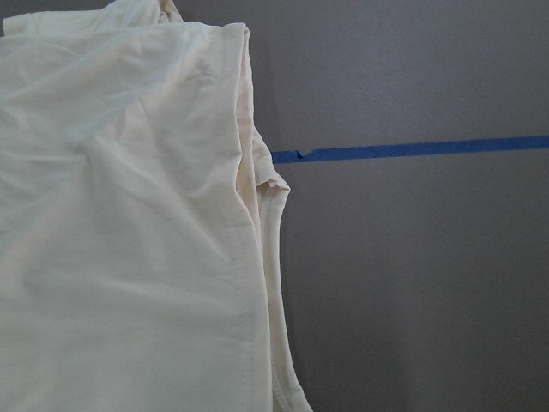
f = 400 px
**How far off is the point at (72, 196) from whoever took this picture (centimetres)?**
28.1

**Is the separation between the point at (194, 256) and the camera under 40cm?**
Yes.

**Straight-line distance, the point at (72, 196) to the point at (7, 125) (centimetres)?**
9.8

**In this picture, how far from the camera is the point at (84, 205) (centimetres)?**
27.9

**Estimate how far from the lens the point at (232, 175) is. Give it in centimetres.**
27.7

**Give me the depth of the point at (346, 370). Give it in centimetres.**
24.9

